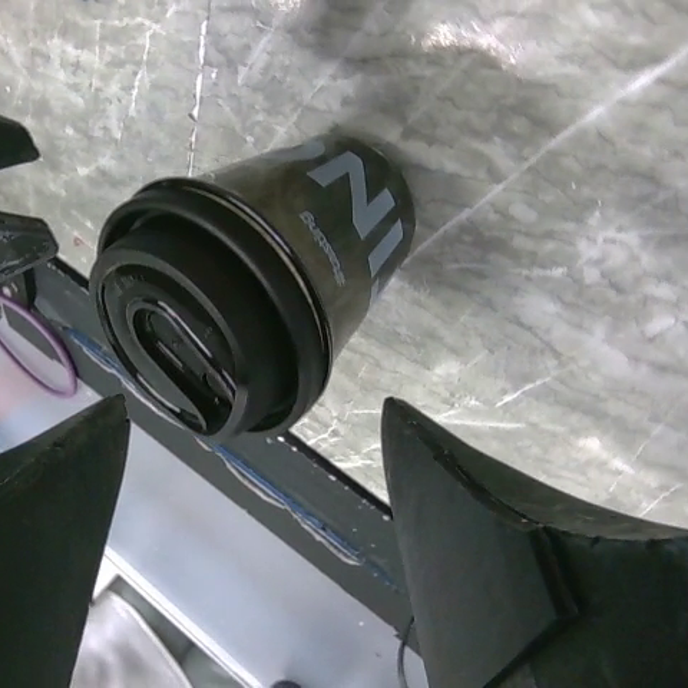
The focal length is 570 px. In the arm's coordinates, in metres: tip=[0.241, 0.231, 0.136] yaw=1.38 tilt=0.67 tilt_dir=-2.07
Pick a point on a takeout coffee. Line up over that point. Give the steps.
Takeout coffee: pixel (254, 294)
Spot straight below the gripper: (297, 368)
Error right in the picture ~ -0.013 m
Error up in the picture ~ 0.022 m
Picture right, in the arm's axes = (cos(yaw), sin(yaw)) = (cos(1.38), sin(1.38)) = (0.190, 0.982)
Picture up, in the arm's axes = (-sin(yaw), cos(yaw)) = (-0.982, 0.190)
Move = error right * picture right + error up * picture up = -0.013 * (0.190, 0.982) + 0.022 * (-0.982, 0.190) = (-0.024, -0.009) m
Goal = tip + move = (0.241, 0.231) + (-0.024, -0.009) = (0.217, 0.222) m
Distance to move = sqrt((-0.024)**2 + (-0.009)**2) = 0.026 m
Lined up before moving (within 0.02 m)? 0.026 >= 0.02, so no
